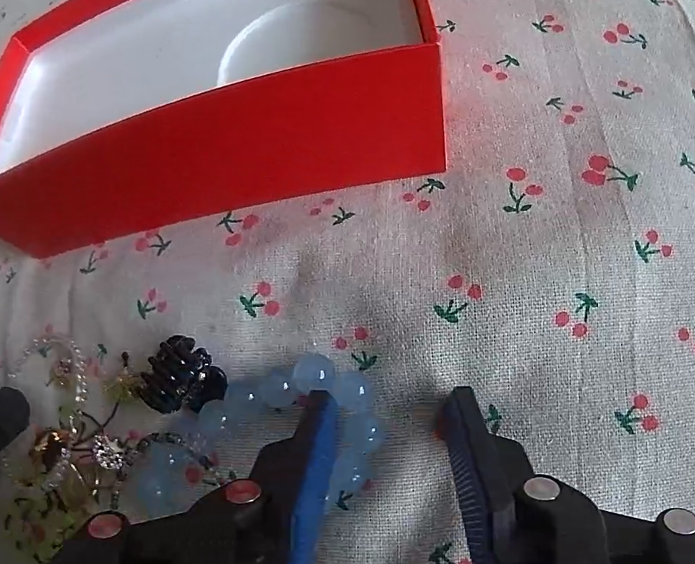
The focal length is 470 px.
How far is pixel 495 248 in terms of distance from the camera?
12.7cm

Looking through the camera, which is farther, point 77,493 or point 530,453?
point 77,493

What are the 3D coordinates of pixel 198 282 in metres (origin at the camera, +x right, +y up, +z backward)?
(-0.048, 0.000, -0.146)

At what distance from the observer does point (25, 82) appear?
0.520ft

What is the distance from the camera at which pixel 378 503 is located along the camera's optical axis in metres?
0.112

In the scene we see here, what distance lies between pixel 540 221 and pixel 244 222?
0.094 m

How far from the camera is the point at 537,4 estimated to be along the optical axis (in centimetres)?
15.7

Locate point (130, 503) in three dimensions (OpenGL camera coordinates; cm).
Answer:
(-7.2, -7.1, -12.8)

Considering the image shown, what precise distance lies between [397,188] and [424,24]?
0.055 metres

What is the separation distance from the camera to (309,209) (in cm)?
14.8

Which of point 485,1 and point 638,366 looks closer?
point 638,366

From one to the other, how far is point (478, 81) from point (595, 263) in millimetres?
79

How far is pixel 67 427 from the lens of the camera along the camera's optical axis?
142mm

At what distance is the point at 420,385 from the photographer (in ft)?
0.392

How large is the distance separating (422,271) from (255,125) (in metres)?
0.060

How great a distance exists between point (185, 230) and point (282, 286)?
0.046m

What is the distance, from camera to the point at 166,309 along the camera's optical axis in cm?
14.6

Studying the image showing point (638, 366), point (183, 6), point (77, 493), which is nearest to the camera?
point (638, 366)

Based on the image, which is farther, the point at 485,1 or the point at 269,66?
the point at 485,1

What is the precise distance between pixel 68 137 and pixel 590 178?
0.594ft

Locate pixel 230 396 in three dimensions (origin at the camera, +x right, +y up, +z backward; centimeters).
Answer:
(-3.5, -3.4, -13.2)

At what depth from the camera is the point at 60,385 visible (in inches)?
5.85

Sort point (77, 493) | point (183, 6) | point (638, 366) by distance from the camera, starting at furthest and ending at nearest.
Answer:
point (183, 6)
point (77, 493)
point (638, 366)
